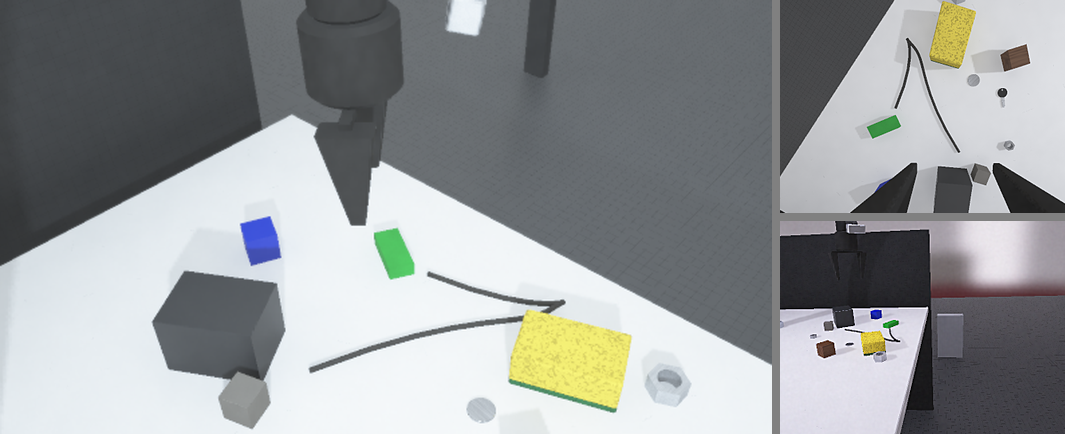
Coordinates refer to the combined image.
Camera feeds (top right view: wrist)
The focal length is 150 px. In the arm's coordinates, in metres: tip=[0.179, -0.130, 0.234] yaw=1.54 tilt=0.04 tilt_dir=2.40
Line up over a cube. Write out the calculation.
Cube: at (980, 174)
Going straight down, the gripper lands at: (946, 126)
Error right in the image ≈ 0.072 m
Error up in the image ≈ -0.100 m
Image right, in the arm's axes = (cos(yaw), sin(yaw)) = (cos(1.54), sin(1.54)) = (0.031, 1.000)
Image up, in the arm's axes = (-sin(yaw), cos(yaw)) = (-1.000, 0.031)
Move = error right × image right + error up × image up = 0.072 × (0.031, 1.000) + (-0.100) × (-1.000, 0.031) = (0.102, 0.069) m
New position = tip + move = (0.179, -0.130) + (0.102, 0.069) = (0.281, -0.061) m
Distance to move = √(0.102² + 0.069²) = 0.123 m
Already lined up (within 0.02 m)? 0.123 ≥ 0.02, so no
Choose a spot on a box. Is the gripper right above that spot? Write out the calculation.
Box: at (952, 196)
Going straight down, the gripper lands at: (946, 126)
Error right in the image ≈ 0.008 m
Error up in the image ≈ -0.125 m
Image right, in the arm's axes = (cos(yaw), sin(yaw)) = (cos(1.54), sin(1.54)) = (0.031, 1.000)
Image up, in the arm's axes = (-sin(yaw), cos(yaw)) = (-1.000, 0.031)
Move = error right × image right + error up × image up = 0.008 × (0.031, 1.000) + (-0.125) × (-1.000, 0.031) = (0.125, 0.004) m
New position = tip + move = (0.179, -0.130) + (0.125, 0.004) = (0.304, -0.126) m
Distance to move = √(0.125² + 0.004²) = 0.125 m
Lined up (within 0.02 m)? 0.125 ≥ 0.02, so no
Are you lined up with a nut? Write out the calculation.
Nut: at (1011, 146)
Going straight down, the gripper lands at: (946, 126)
Error right in the image ≈ 0.147 m
Error up in the image ≈ -0.048 m
Image right, in the arm's axes = (cos(yaw), sin(yaw)) = (cos(1.54), sin(1.54)) = (0.031, 1.000)
Image up, in the arm's axes = (-sin(yaw), cos(yaw)) = (-1.000, 0.031)
Move = error right × image right + error up × image up = 0.147 × (0.031, 1.000) + (-0.048) × (-1.000, 0.031) = (0.053, 0.146) m
New position = tip + move = (0.179, -0.130) + (0.053, 0.146) = (0.232, 0.016) m
Distance to move = √(0.053² + 0.146²) = 0.155 m
Lined up (within 0.02 m)? 0.155 ≥ 0.02, so no
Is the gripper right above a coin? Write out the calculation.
Coin: at (973, 80)
Going straight down, the gripper lands at: (946, 126)
Error right in the image ≈ 0.056 m
Error up in the image ≈ 0.101 m
Image right, in the arm's axes = (cos(yaw), sin(yaw)) = (cos(1.54), sin(1.54)) = (0.031, 1.000)
Image up, in the arm's axes = (-sin(yaw), cos(yaw)) = (-1.000, 0.031)
Move = error right × image right + error up × image up = 0.056 × (0.031, 1.000) + 0.101 × (-1.000, 0.031) = (-0.099, 0.059) m
New position = tip + move = (0.179, -0.130) + (-0.099, 0.059) = (0.080, -0.071) m
Distance to move = √((-0.099)² + 0.059²) = 0.115 m
Lined up (within 0.02 m)? 0.115 ≥ 0.02, so no
